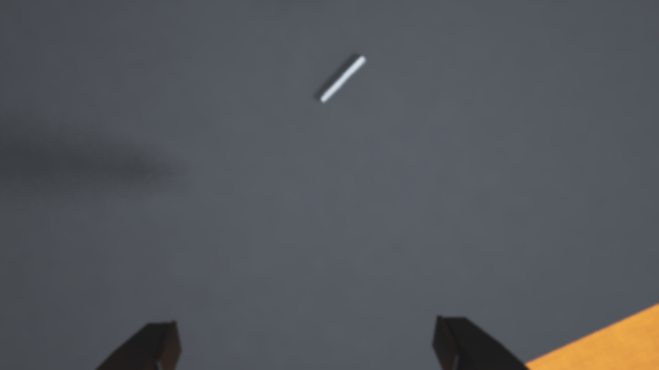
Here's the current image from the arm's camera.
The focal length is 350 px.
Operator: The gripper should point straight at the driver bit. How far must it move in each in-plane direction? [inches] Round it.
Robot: Right: 1 inch, up: 3 inches
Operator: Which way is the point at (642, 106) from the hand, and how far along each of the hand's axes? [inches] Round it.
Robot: Right: 8 inches, up: 2 inches, forward: 5 inches
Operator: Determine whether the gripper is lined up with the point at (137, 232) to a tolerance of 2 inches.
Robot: No
